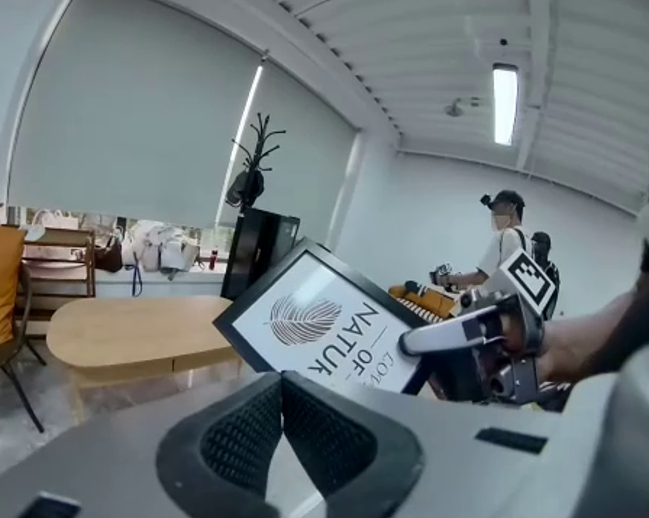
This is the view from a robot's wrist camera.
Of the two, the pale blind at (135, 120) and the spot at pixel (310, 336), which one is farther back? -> The pale blind at (135, 120)
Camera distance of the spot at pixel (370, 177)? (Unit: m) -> Around 3.26 m
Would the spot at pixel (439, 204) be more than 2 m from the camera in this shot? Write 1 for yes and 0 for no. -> 1
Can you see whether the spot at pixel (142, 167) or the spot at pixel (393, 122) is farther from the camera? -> The spot at pixel (393, 122)
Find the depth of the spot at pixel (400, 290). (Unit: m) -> Around 3.33 m
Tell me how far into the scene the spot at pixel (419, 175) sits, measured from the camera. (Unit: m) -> Around 3.49 m
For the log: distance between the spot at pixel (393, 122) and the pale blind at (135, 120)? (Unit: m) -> Around 3.37 m
